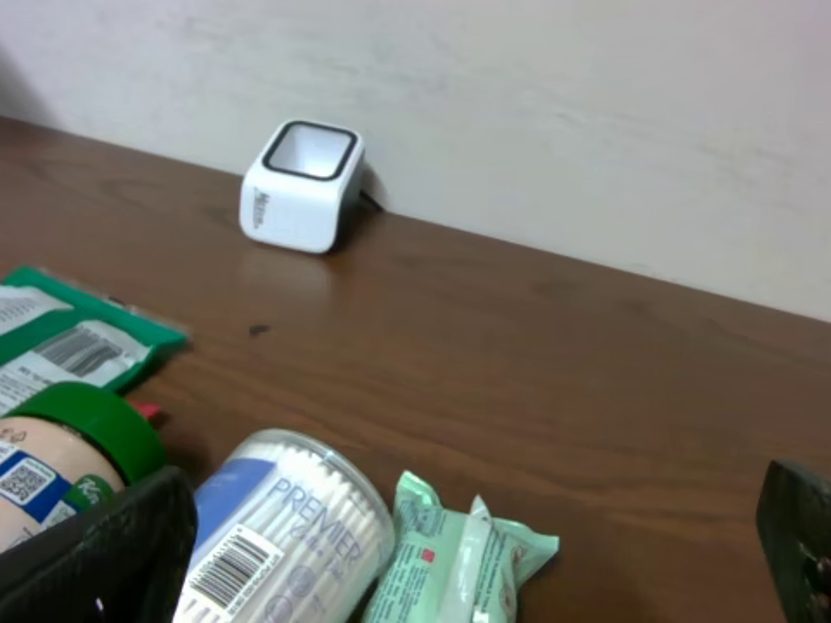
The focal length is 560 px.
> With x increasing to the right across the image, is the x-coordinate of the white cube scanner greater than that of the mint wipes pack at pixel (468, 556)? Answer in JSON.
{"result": "no"}
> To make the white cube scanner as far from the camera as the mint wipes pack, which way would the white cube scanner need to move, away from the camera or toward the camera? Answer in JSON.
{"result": "toward the camera"}
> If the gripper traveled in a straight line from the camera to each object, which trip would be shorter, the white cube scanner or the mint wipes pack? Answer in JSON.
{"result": "the mint wipes pack"}
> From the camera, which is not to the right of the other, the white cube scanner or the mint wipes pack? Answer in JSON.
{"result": "the white cube scanner"}
